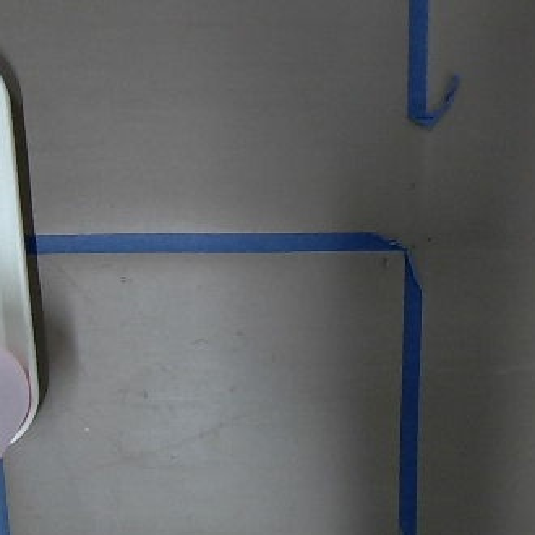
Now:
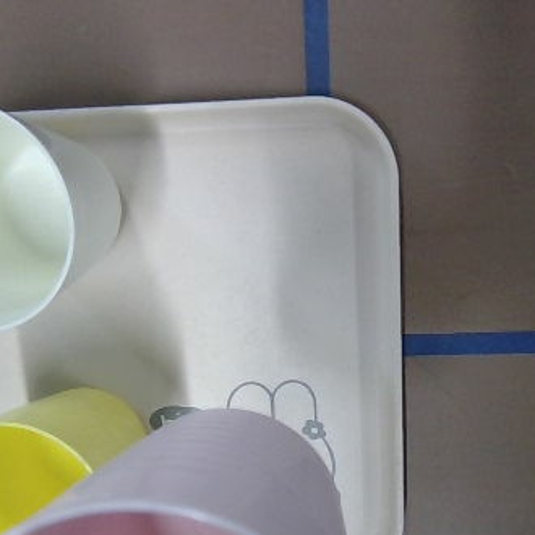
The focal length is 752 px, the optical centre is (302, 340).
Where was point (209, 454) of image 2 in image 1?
out of view
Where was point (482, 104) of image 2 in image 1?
[78, 44]
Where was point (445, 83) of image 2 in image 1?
[47, 26]
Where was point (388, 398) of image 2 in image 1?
[21, 288]
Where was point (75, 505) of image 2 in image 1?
out of view
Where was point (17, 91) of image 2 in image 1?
out of view
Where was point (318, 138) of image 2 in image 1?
out of view
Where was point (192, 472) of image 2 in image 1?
out of view
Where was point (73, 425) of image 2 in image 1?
out of view
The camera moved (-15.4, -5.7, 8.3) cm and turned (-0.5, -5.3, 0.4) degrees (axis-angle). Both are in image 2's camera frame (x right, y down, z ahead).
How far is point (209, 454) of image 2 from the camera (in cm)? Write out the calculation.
Match in image 1: out of view, so can't triangulate
Estimated depth ≈ 15.0 cm
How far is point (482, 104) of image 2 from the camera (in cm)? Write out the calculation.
Match in image 1: (78, 44)
Lens distortion: small
Without the rotation = (78, 44) rotated by (0.5, 5.3, -0.4) degrees = (149, 45)
Shift in x = 149 - 482 = -333 px
Pixels from centre = 149 - 302 = -153 px
Depth = (focal length × move right - pixels from centre × move ahead) / shift = (752 × (-15.4) - (-153) × 8.3) / (-333) = (-11580.8 - (-1269.9)) / (-333) = -10310.9 / (-333) = 31.0 cm
